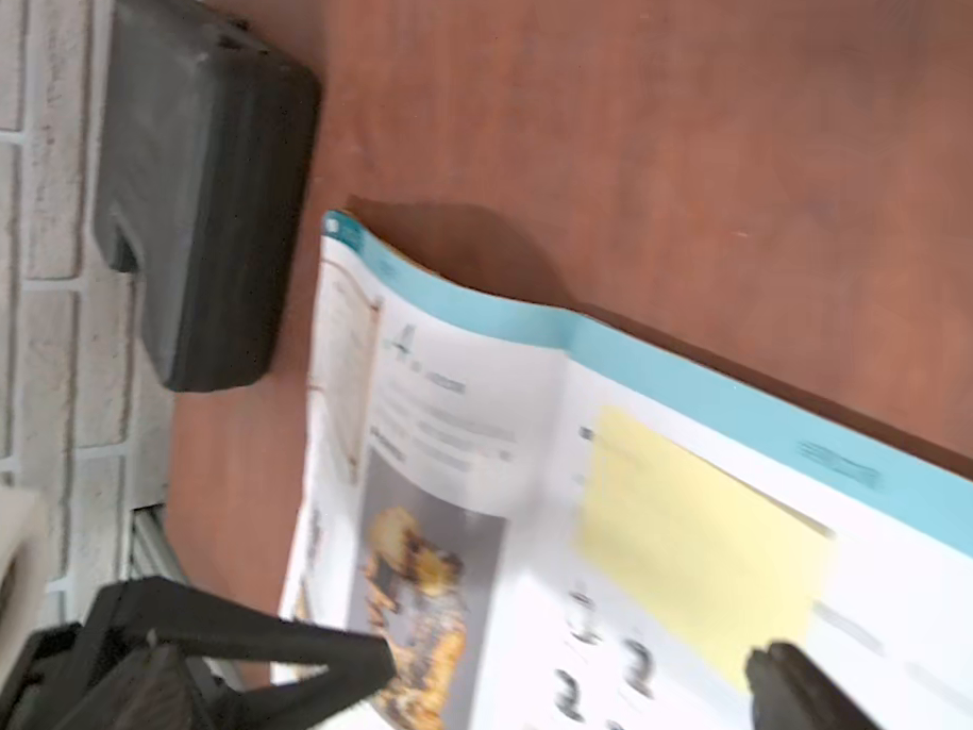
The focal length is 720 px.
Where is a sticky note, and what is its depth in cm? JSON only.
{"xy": [687, 536], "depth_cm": 21.2}
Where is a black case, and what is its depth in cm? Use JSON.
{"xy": [213, 105], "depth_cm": 36.8}
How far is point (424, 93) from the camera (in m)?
0.32
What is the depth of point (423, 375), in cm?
30.5
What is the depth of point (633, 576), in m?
0.23
